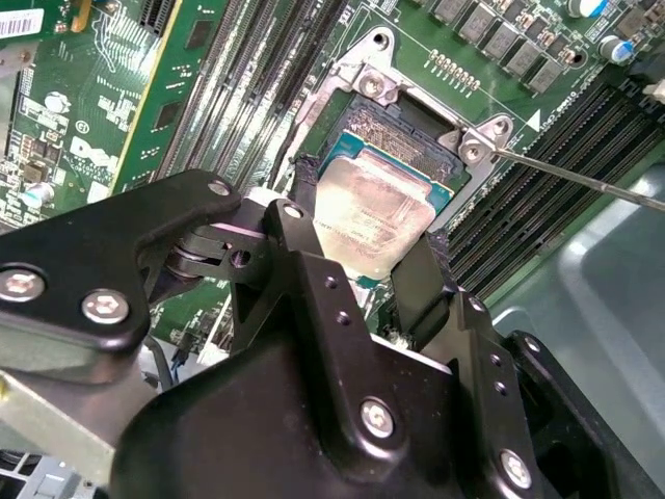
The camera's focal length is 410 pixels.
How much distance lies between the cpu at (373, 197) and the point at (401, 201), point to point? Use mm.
10 millimetres.
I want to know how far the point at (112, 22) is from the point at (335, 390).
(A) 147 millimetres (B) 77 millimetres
(A) 147 millimetres
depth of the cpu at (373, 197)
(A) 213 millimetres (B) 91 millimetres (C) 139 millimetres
(C) 139 millimetres
